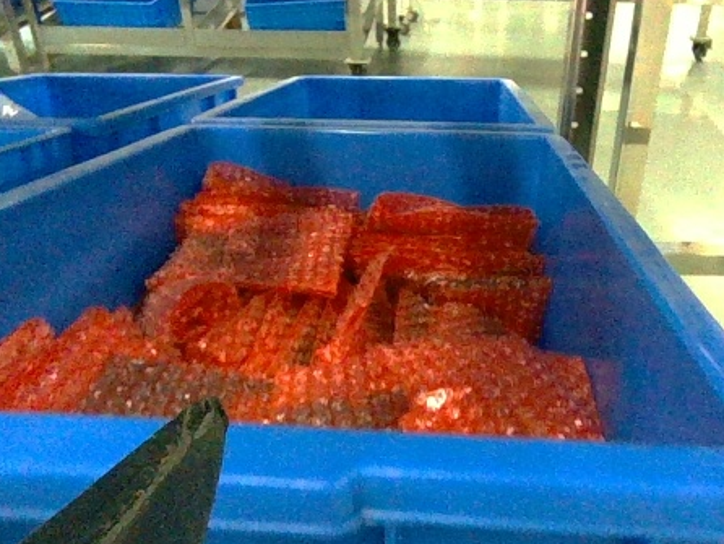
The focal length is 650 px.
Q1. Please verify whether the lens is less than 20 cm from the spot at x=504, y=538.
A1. yes

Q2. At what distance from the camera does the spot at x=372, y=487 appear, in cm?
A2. 15.4

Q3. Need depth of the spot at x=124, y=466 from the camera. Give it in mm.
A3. 84

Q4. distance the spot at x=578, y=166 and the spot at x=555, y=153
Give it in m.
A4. 0.054

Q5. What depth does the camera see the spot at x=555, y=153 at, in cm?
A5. 50.5

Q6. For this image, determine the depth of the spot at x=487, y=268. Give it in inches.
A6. 19.4

